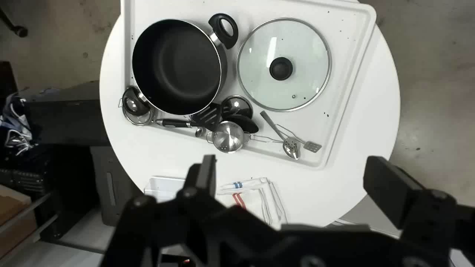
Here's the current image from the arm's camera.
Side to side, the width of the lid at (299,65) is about 246mm.
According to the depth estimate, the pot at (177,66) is 805mm from the camera.
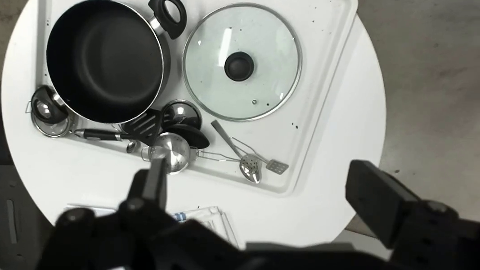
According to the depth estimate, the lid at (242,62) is 640mm from the camera.
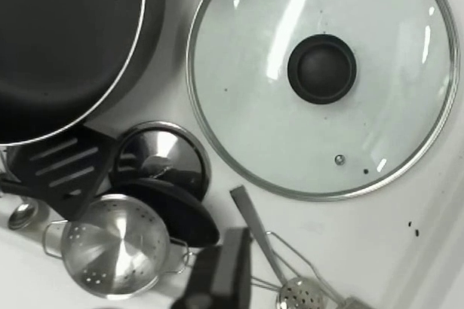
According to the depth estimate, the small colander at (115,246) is 503mm from the camera.
